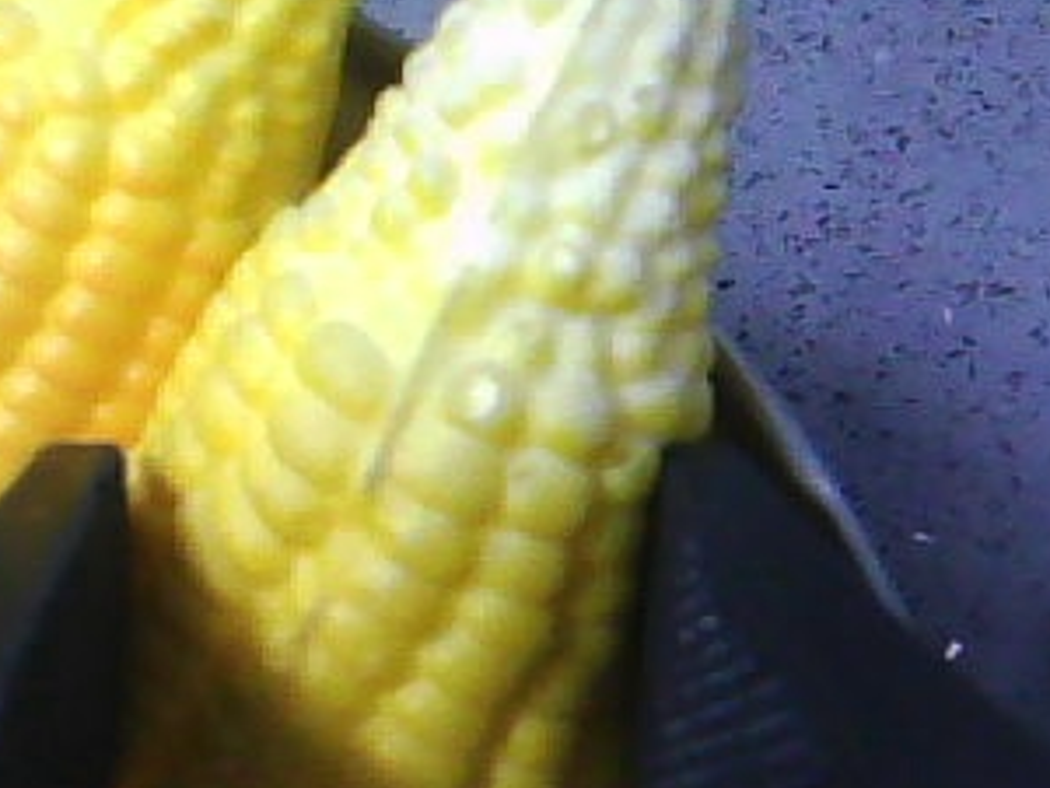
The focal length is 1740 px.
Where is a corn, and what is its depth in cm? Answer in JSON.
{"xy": [421, 404], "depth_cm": 10.7}
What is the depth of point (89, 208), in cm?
13.3
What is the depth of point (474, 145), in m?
0.110
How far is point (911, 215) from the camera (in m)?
0.291
